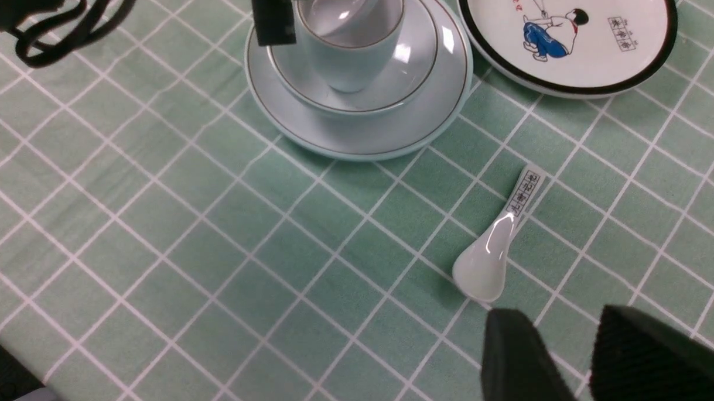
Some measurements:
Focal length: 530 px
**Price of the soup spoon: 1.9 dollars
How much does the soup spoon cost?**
1.9 dollars

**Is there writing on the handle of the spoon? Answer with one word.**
Yes

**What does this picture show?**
A white spoon, a cup stacked on dishes and a dark-rimmed plate with a painted figure sit on a green checked surface, with dark gripper parts at the edge.

**How far do you reckon the point at [128, 351] is from the cup at [350, 43], in inches?**
Around 10.0 inches.

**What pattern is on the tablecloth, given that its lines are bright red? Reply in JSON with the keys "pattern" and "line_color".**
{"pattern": "grid of crossing lines", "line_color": "white, not bright red"}

**Between the point at [232, 373] and the point at [53, 391], how far is it, in inches?**
Around 4.5 inches.

